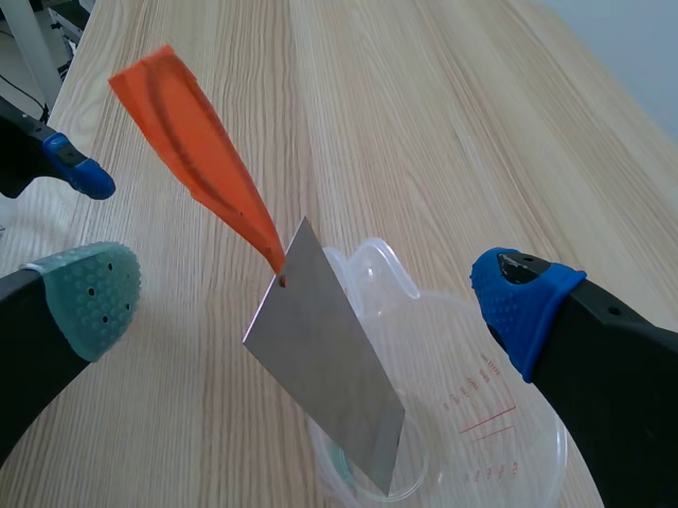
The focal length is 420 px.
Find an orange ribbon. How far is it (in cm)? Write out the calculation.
Location: (202, 159)
Opposite edges: (138, 62), (282, 267)
Apparent size = √((282 - 138)² + (267 - 62)²) = 251 px
Actual size ≈ 6.0 cm
Depth = focal length · actual size / apparent size = 420 · 6.0 / 251 = 10.0 cm
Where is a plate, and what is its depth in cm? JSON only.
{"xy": [329, 370], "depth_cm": 14.5}
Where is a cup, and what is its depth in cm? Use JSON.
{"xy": [477, 424], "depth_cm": 19.6}
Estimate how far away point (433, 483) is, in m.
0.209
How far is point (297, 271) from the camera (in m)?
0.126
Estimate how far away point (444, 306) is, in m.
0.262
